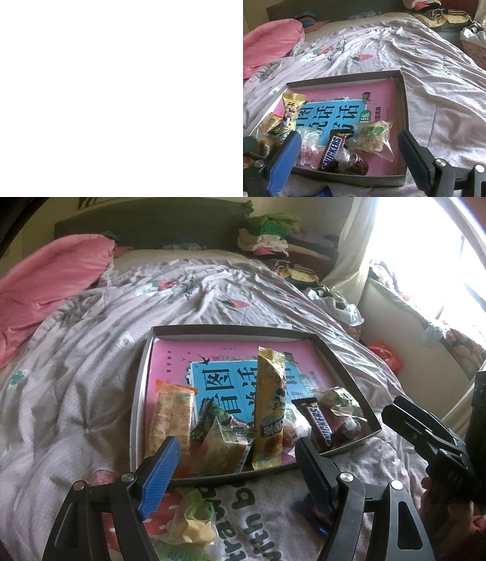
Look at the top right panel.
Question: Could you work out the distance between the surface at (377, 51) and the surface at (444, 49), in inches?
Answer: 9.5

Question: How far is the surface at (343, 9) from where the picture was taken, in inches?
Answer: 69.9

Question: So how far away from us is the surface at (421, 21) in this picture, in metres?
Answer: 1.249

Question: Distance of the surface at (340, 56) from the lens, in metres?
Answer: 0.506

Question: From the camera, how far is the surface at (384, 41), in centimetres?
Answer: 60.5

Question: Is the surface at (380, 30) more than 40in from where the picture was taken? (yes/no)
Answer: no

